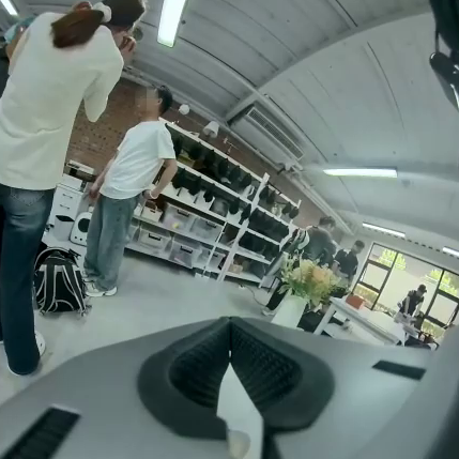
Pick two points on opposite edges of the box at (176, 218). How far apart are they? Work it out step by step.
True size: about 40.4 cm
Endpoints: (163, 213), (191, 225)
Size in the image = sqrt((191 - 163)^2 + (225 - 213)^2) = 30 px
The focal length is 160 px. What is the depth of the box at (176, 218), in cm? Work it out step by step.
Distance from the camera = focal length * true size / size in the image = 160 * 40.4 / 30 = 215.5 cm
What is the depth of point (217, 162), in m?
2.17
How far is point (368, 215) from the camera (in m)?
3.42
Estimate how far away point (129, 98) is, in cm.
187.8
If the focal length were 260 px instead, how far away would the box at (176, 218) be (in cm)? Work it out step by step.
Distance from the camera = focal length * true size / size in the image = 260 * 40.4 / 30 = 350.1 cm
